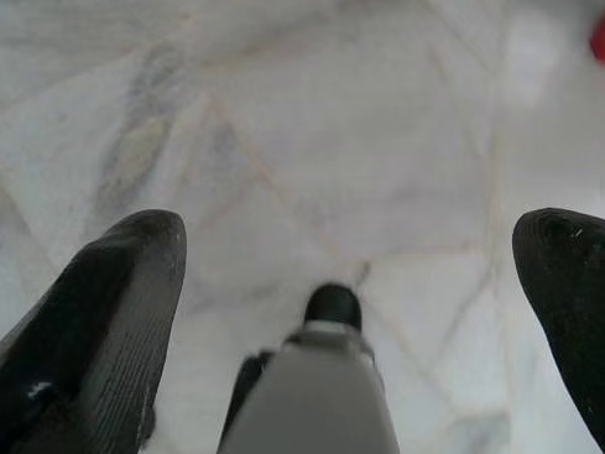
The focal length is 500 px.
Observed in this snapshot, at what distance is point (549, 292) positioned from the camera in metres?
0.092

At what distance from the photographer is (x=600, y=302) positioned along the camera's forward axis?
0.254 ft

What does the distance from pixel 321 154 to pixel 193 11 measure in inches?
11.18

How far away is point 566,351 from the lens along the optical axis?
0.089 m

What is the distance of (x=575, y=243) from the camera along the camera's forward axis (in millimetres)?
82

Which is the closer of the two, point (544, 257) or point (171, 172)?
point (544, 257)

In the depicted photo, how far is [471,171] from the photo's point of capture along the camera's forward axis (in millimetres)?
641

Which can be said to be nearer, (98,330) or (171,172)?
(98,330)

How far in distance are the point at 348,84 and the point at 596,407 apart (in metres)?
0.625

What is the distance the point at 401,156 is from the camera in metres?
0.648

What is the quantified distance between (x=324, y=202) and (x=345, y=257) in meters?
0.076

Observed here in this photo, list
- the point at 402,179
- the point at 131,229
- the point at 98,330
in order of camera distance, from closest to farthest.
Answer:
the point at 98,330 < the point at 131,229 < the point at 402,179

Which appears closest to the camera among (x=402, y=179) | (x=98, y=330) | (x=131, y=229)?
(x=98, y=330)

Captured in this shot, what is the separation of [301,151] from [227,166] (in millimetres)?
102

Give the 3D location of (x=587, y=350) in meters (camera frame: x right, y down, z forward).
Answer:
(0.045, 0.019, 0.083)

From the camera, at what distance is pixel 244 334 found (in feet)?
2.136

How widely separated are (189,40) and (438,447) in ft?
2.075

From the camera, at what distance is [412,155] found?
0.646 meters

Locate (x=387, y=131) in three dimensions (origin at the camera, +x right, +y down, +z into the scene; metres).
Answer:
(0.109, -0.124, 0.656)

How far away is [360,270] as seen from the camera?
64.6cm

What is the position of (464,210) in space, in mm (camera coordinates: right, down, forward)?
(200, -21, 637)

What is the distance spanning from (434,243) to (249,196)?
0.244 metres

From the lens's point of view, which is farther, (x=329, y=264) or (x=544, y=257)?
(x=329, y=264)
